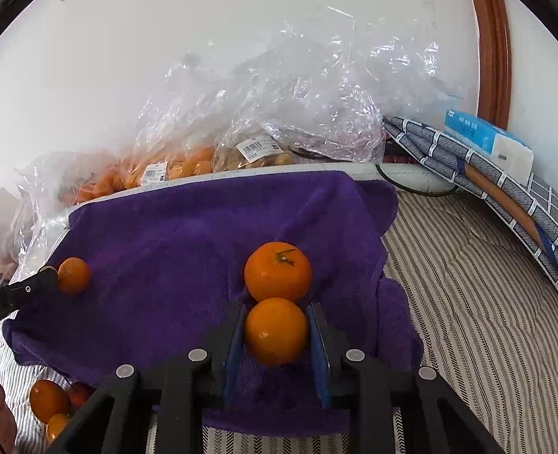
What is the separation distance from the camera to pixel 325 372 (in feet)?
0.226

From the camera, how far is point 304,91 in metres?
0.286

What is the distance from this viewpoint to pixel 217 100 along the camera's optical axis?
1.068ft

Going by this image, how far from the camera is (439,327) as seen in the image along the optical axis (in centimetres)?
12.9

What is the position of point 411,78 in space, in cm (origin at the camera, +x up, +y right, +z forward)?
(13.6, 11.8, 16.3)

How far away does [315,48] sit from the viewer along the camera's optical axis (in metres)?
0.234

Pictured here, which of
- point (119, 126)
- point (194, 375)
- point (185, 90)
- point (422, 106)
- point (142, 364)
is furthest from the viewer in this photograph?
point (119, 126)

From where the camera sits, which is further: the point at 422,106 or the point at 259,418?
the point at 422,106

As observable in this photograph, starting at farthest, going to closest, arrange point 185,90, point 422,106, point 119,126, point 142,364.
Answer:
point 119,126 → point 185,90 → point 422,106 → point 142,364

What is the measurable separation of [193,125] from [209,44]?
0.140m

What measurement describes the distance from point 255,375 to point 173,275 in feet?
0.360

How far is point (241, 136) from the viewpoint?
0.300 metres

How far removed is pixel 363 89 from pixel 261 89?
0.151m

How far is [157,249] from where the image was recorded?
21.5 centimetres

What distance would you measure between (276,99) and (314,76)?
2.47 inches

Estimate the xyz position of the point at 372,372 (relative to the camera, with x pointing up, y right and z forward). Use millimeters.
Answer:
(-46, 30, 63)

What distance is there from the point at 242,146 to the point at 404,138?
0.201 m

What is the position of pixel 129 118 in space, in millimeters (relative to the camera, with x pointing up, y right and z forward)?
(201, -265, 343)

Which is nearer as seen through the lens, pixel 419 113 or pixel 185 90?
pixel 419 113

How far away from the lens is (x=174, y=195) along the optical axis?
0.247 metres

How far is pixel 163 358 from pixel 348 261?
14.7cm

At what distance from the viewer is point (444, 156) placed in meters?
0.209

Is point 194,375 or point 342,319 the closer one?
point 194,375
